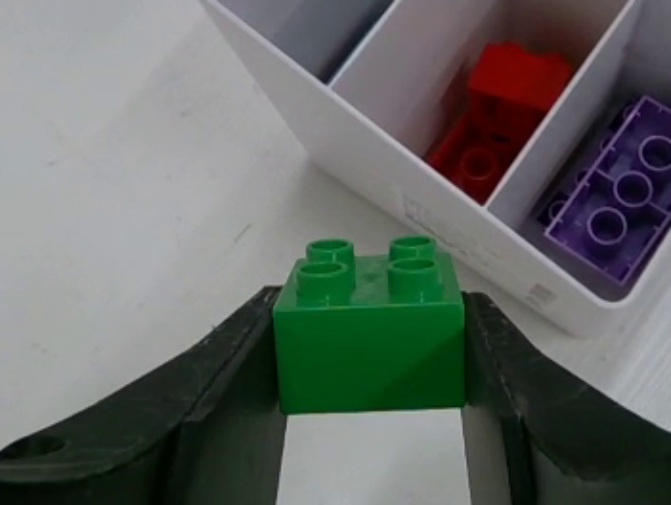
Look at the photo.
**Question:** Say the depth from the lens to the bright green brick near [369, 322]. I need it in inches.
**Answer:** 4.8

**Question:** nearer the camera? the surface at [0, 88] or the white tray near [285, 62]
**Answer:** white tray near [285, 62]

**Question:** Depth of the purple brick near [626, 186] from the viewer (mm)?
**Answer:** 251

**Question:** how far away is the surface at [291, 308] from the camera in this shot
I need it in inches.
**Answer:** 4.9

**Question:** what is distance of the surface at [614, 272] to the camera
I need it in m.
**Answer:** 0.241

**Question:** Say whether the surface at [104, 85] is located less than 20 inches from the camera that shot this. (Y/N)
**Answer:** Y

